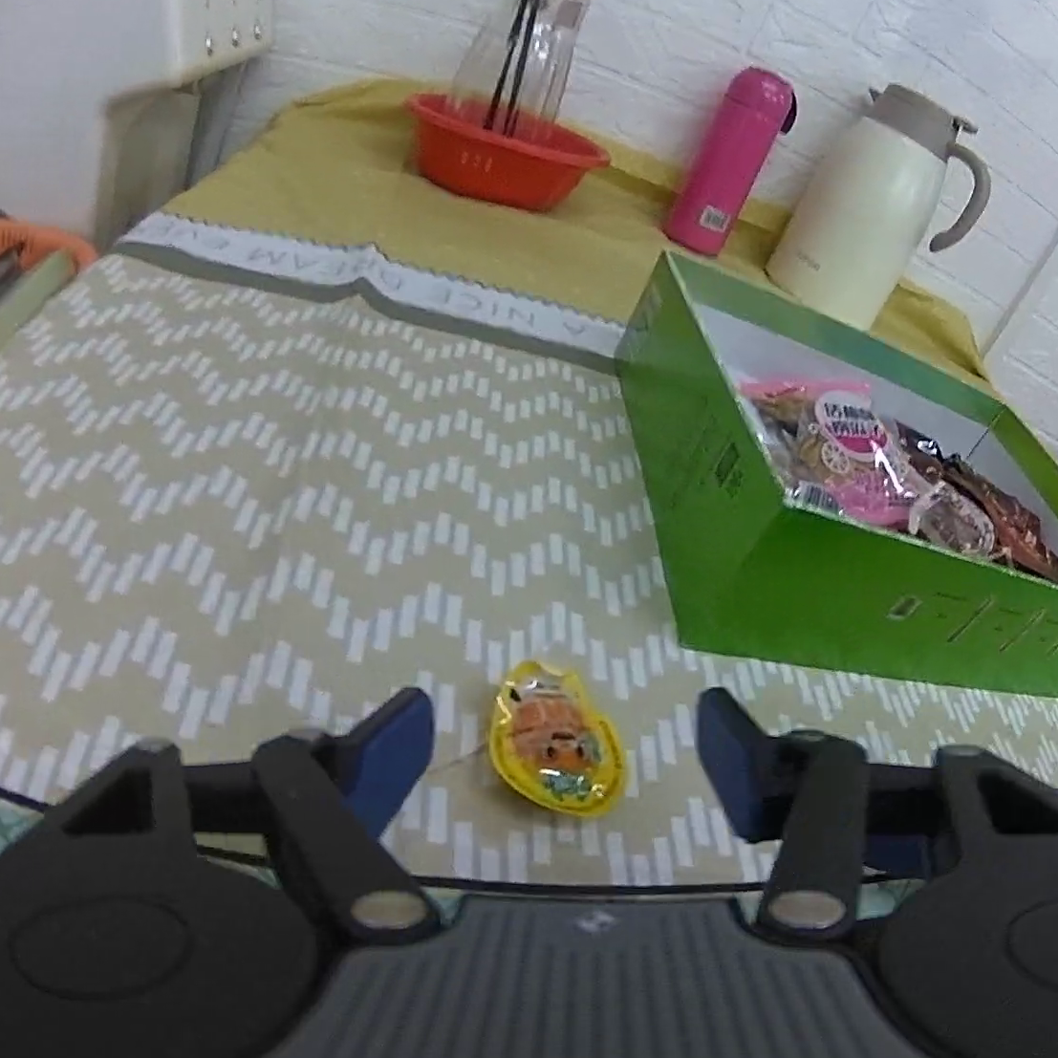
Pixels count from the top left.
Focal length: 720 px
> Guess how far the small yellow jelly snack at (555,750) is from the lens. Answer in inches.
The small yellow jelly snack at (555,750) sits about 6.9 inches away.
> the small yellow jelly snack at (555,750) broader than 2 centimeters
yes
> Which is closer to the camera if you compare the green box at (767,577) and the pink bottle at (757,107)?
The green box is closer.
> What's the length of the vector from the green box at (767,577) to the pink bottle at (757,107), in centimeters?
I get 55.2 centimeters.
